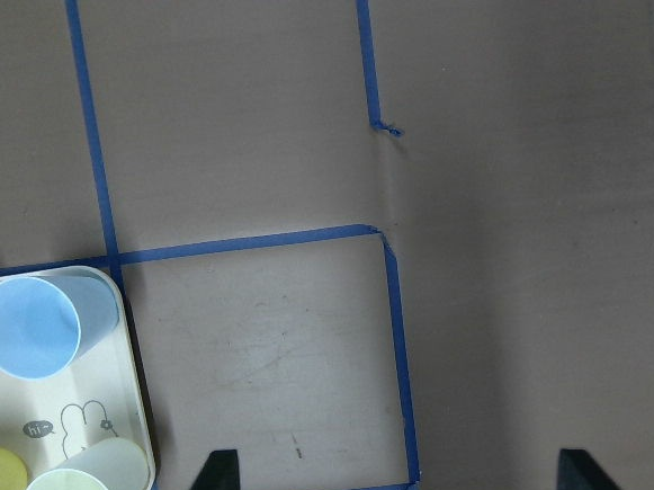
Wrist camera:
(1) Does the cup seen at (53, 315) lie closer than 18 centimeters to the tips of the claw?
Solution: No
